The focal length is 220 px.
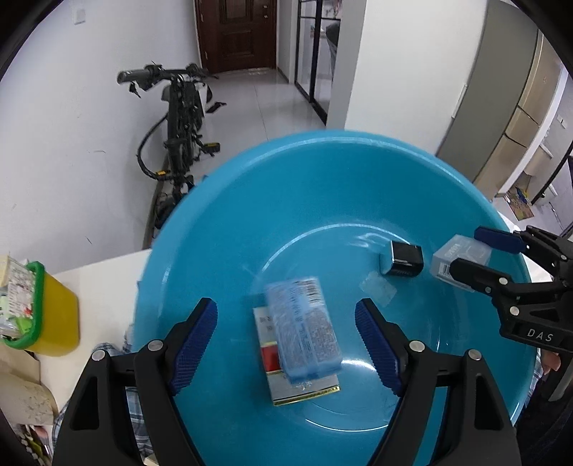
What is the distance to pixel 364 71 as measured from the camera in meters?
0.89

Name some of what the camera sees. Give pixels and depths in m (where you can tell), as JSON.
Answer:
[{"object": "black bicycle", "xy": [178, 118]}, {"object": "dark brown door", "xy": [236, 32]}, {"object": "large blue basin", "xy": [222, 222], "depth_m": 0.166}, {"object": "blue wrapped packet", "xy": [304, 326], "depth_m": 0.149}, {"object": "small black box", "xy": [406, 258], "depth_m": 0.200}, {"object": "grey cabinet", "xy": [501, 100]}]

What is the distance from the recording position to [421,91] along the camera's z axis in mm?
973

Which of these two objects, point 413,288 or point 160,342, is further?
point 413,288

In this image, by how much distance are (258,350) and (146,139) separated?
29.86 inches

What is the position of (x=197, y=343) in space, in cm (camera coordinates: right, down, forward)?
(-3.8, 4.4, 8.2)

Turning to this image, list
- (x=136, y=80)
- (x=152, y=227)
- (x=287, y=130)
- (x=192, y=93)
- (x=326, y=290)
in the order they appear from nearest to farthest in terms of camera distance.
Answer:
(x=326, y=290), (x=136, y=80), (x=192, y=93), (x=152, y=227), (x=287, y=130)

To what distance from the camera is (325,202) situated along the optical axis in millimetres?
220

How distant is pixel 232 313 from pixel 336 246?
0.12 m

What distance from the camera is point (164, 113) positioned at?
1.31 m

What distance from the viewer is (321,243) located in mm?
230

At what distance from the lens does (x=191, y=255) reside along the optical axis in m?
0.14

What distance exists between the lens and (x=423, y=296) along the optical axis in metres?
0.20

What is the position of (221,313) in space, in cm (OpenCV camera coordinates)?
(-5.2, 5.8, 16.6)

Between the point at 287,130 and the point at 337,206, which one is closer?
the point at 337,206

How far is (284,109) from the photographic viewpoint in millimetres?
1880

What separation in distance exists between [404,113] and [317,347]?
1.58 metres

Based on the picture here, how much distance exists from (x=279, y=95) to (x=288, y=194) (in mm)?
2489
